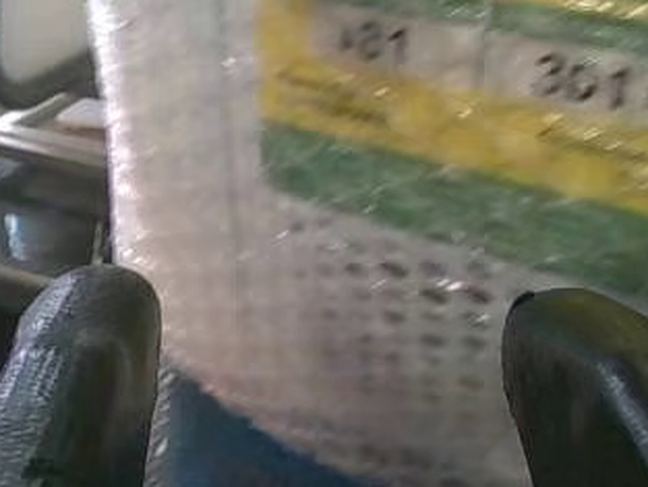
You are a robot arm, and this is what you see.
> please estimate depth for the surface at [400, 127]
Approx. 4.6 in
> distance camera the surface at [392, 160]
Approx. 4.7 in
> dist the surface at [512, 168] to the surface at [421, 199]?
Approx. 0.6 in
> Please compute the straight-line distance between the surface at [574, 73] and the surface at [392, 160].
Approx. 1.1 in
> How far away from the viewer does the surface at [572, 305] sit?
Approx. 4.1 in
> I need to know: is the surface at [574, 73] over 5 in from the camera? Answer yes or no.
No
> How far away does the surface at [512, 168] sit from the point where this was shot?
Approx. 4.4 in
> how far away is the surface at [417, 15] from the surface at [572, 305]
Approx. 1.6 in
